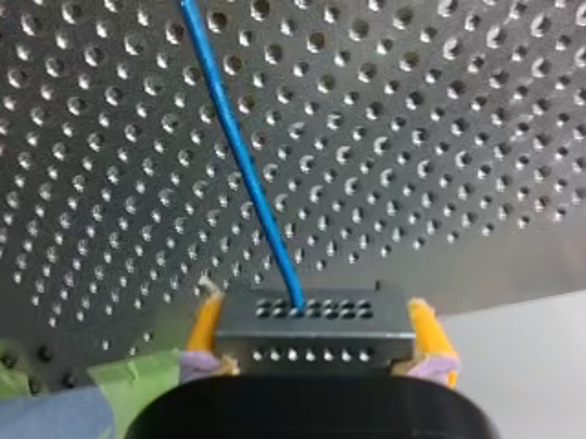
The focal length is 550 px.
The point at (471, 112) has a depth from the camera of 26.1 cm.
The camera is separated from the point at (15, 143) by 28.0 cm.
The z-distance from the camera to the point at (511, 342) is 36.5 cm.
Taking depth into account, the point at (385, 256) and the point at (21, 28) are 21.3 cm apart.
In the depth comparison of the point at (32, 308) and the point at (46, 53), the closer one is the point at (46, 53).
